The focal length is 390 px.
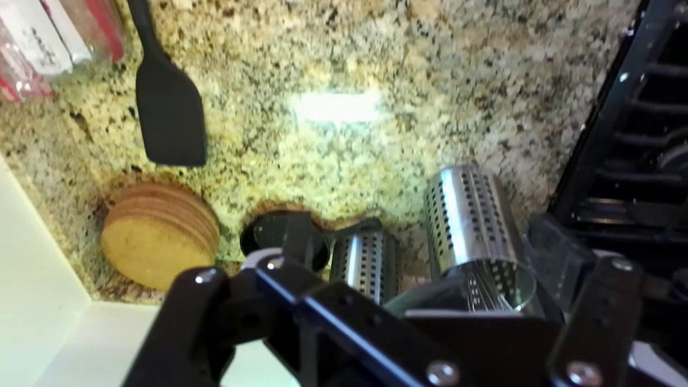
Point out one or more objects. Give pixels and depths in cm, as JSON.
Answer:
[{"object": "spatula", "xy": [171, 110], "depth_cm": 55.4}, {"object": "counter", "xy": [408, 193], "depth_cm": 62.5}]

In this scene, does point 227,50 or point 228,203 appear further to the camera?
point 228,203

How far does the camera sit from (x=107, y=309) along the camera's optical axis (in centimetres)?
69.7

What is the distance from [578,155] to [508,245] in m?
0.190

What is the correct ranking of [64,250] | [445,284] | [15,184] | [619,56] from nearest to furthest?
1. [445,284]
2. [619,56]
3. [15,184]
4. [64,250]

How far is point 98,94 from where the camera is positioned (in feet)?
1.845

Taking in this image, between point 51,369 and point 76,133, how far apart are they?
0.370 m

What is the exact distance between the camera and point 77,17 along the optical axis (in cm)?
44.4

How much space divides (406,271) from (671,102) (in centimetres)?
45.9

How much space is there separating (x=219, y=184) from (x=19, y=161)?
0.847 ft

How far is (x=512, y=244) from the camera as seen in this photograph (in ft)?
1.532

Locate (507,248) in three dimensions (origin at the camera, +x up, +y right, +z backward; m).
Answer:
(-0.062, 0.187, -0.459)

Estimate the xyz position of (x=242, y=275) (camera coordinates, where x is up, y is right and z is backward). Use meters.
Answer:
(-0.024, -0.031, -0.118)

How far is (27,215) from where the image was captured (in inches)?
22.27

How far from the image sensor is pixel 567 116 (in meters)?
0.520

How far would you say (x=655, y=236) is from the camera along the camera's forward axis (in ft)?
1.985

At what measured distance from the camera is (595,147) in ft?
1.726
